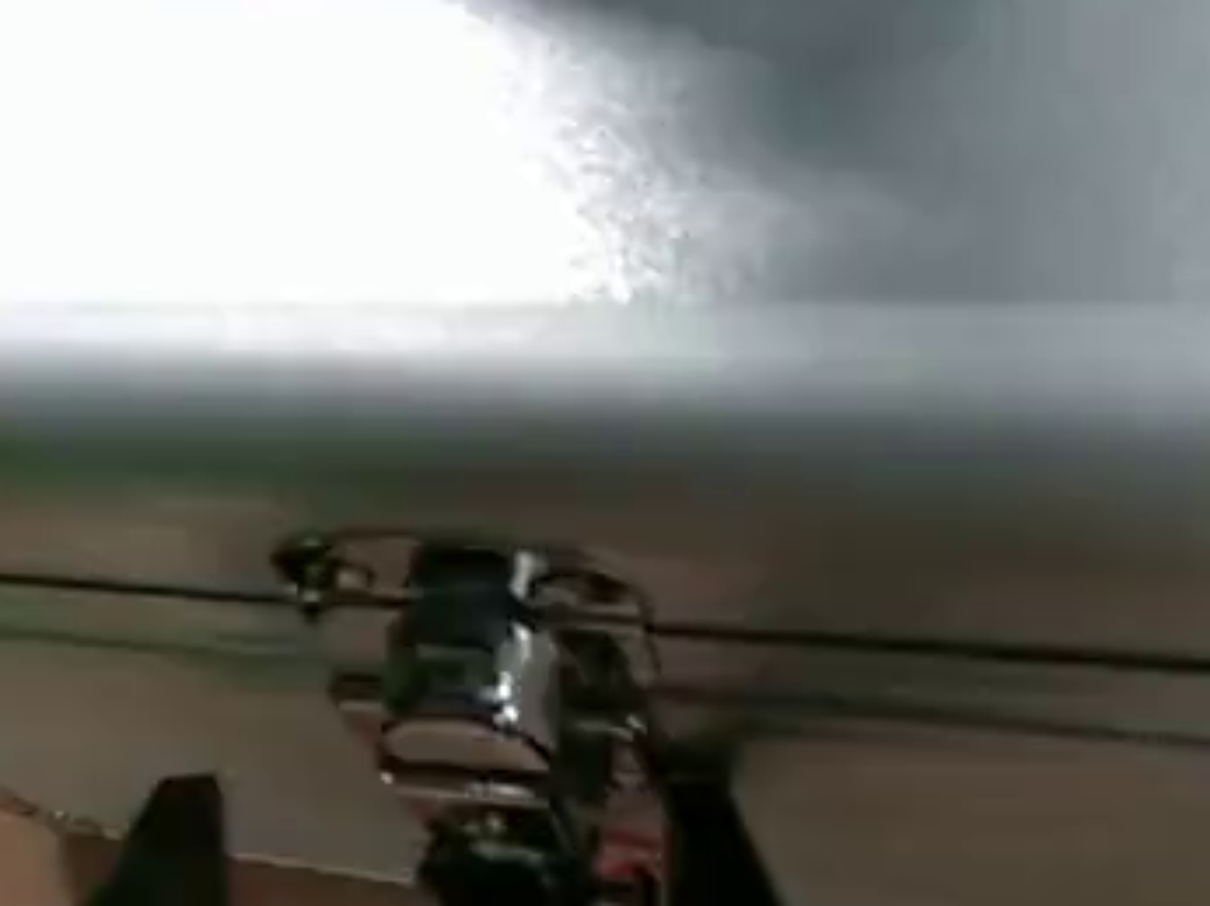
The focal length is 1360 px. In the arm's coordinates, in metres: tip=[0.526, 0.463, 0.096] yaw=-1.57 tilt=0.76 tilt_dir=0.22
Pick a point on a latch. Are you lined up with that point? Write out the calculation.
Latch: at (473, 683)
Going straight down, the gripper lands at: (451, 830)
Gap right in the picture ≈ 0.016 m
Gap up in the picture ≈ -0.004 m
Picture right, in the arm's axes = (cos(yaw), sin(yaw)) = (cos(-1.57), sin(-1.57)) = (0.001, -1.000)
Picture up, in the arm's axes = (-sin(yaw), cos(yaw)) = (1.000, 0.001)
Move = gap right × picture right + gap up × picture up = 0.016 × (0.001, -1.000) + (-0.004) × (1.000, 0.001) = (-0.004, -0.016) m
Target = tip + move = (0.526, 0.463) + (-0.004, -0.016) = (0.522, 0.447) m
Length of the move = √((-0.004)² + (-0.016)²) = 0.016 m
Lined up (within 0.02 m)? 0.016 < 0.02, so yes
